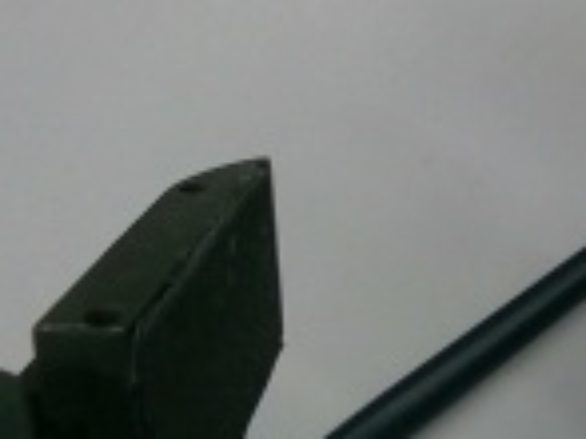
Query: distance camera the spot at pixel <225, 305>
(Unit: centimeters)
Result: 8.6 centimeters
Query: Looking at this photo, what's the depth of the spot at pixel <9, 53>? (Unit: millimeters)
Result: 203 millimeters
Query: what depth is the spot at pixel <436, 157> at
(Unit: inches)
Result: 6.4 inches
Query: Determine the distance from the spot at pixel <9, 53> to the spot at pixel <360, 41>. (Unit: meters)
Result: 0.077 meters
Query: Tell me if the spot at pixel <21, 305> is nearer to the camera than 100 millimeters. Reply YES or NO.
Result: NO
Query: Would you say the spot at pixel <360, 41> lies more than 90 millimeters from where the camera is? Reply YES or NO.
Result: YES
